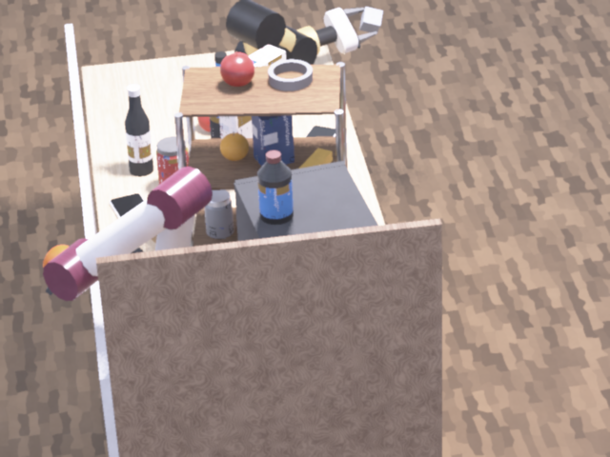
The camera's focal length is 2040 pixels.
### What's the distance from my viewpoint to the cube at (371, 20)? Tell me briefly.
17.4ft or so.

### The bottle at (138, 135) — depth? Tell me briefly.
Estimated at 15.9ft.

### distance the bottle at (138, 135) and the point at (311, 276)
Tell me briefly.
Estimated: 3.3ft.

### In the actual world, the box at (273, 137) is how far from the cube at (371, 20)? Answer in a sentence.
It comes to 2.9ft.

